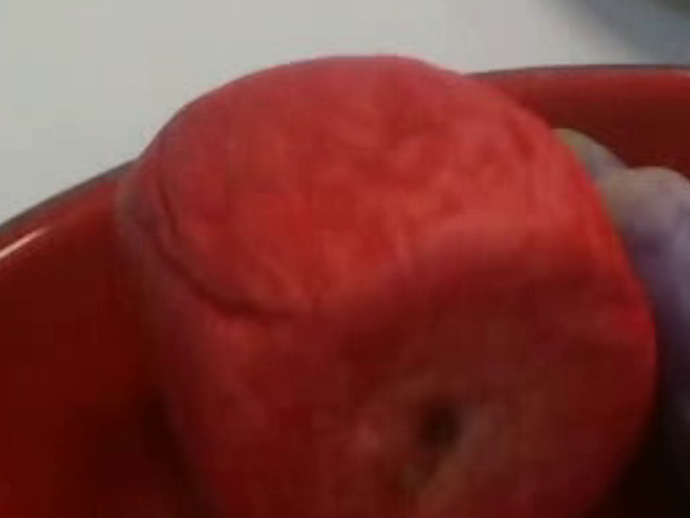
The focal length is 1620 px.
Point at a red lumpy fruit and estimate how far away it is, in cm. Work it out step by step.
Position in the image: (398, 326)
Edges: (162, 394), (618, 242)
Size in the image = sqrt((618 - 162)**2 + (394 - 242)**2) = 481 px
Actual size ~ 6.4 cm
Distance from the camera = focal length * actual size / size in the image = 1620 * 6.4 / 481 = 21.6 cm
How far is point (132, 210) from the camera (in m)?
0.223
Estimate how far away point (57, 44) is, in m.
0.351
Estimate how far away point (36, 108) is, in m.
0.334
